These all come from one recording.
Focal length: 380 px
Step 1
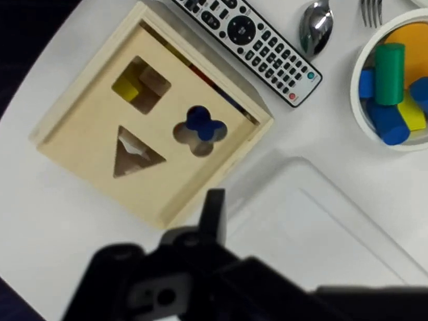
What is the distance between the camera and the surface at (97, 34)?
41.3 centimeters.
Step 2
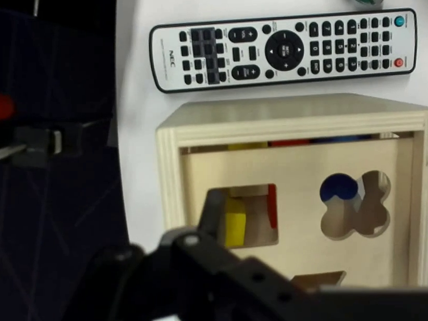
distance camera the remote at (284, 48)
27.8 centimeters.
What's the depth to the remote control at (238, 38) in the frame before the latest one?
40.0 centimeters.
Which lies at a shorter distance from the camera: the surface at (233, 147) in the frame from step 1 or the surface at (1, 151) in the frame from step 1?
The surface at (233, 147) in the frame from step 1.
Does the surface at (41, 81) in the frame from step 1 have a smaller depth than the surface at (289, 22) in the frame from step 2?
No.
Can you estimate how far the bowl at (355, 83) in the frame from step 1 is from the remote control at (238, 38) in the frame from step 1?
14.2 centimeters.
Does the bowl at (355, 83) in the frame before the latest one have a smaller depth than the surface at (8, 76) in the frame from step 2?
Yes.
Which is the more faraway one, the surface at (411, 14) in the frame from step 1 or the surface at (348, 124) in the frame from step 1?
The surface at (348, 124) in the frame from step 1.
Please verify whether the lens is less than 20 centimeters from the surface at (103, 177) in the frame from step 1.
No.
